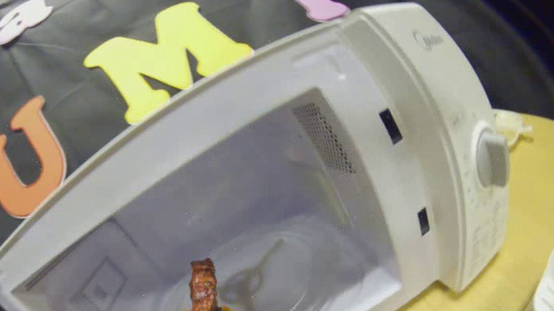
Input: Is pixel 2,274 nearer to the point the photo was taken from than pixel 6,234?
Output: yes
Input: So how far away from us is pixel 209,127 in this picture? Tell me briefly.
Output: I'd say 12 cm.
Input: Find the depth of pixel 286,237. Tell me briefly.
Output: Approximately 34 cm.
